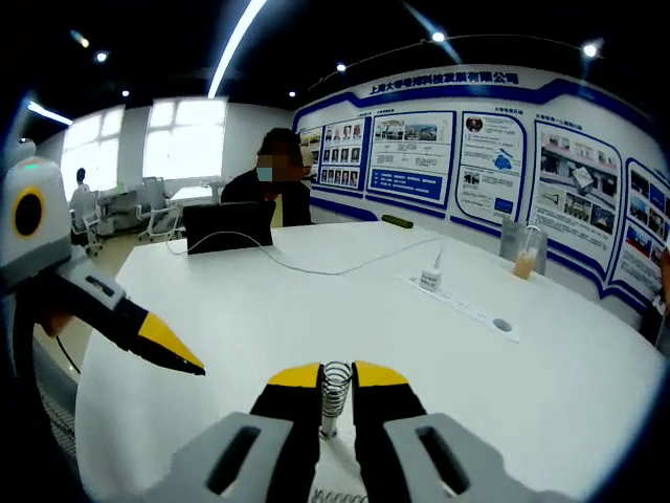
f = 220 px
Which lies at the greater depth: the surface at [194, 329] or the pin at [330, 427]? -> the surface at [194, 329]
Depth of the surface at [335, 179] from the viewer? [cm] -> 338.1 cm
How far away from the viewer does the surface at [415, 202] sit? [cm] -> 234.0 cm
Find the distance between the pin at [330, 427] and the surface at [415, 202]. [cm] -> 249.7 cm
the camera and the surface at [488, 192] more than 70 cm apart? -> yes
